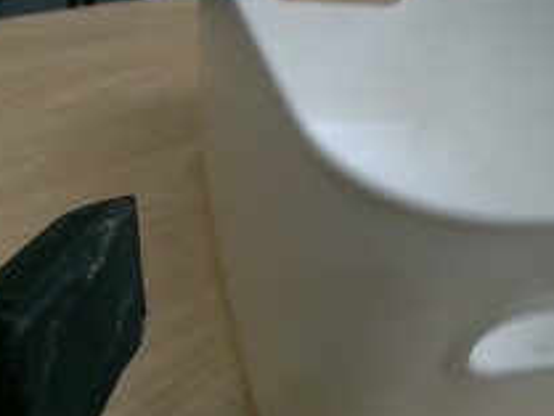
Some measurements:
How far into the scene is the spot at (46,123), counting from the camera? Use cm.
37.0
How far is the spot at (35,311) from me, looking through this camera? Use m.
0.069
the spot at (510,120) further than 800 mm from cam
Nope.
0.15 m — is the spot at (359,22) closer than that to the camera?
Nope.
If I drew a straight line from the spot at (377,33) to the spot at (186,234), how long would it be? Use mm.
174
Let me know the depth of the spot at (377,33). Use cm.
36.0
